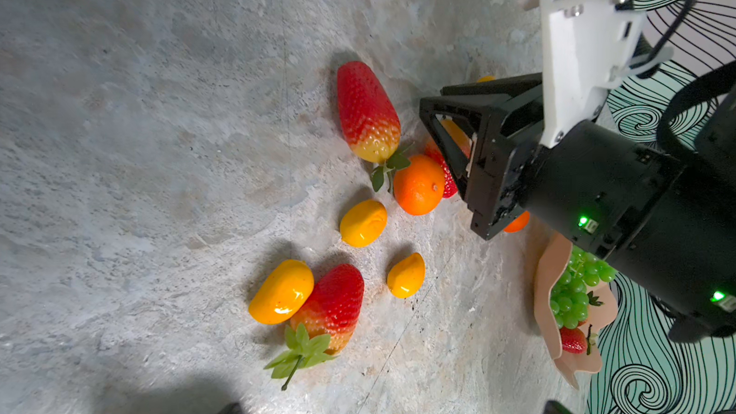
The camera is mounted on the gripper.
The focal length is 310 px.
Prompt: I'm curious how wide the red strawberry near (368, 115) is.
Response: Probably around 3.5 cm.

